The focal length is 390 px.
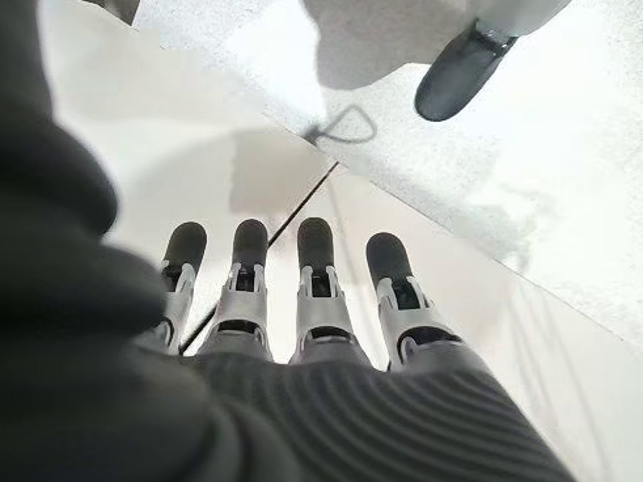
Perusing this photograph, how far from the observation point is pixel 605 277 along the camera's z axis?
588 millimetres

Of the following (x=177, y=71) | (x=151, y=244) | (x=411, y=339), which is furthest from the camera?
(x=177, y=71)

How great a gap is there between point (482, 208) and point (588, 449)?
14.83 inches

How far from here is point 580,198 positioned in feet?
1.854

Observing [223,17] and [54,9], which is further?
[223,17]

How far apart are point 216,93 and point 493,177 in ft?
1.256

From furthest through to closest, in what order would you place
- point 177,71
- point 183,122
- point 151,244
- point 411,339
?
point 177,71 > point 183,122 > point 151,244 > point 411,339

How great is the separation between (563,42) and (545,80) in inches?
1.78

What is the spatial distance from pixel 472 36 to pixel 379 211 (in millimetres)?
253

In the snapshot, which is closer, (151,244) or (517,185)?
(151,244)

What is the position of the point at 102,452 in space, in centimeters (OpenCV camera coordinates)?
(-2.7, 2.6, 4.4)

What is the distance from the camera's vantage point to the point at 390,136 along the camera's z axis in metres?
0.575

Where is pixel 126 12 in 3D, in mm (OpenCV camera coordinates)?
(-288, -341, 540)

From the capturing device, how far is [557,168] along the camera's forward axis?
559mm

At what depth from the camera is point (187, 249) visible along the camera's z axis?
119 millimetres

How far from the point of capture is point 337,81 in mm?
556

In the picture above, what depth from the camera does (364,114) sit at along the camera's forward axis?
22.38 inches

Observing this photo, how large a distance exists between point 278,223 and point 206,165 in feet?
0.248

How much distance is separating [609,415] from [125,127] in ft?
1.336

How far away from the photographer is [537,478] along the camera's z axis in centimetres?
6.1

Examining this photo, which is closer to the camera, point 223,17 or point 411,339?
point 411,339

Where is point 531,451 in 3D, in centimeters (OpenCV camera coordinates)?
(3.1, 3.2, 6.5)

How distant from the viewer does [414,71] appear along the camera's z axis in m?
0.545
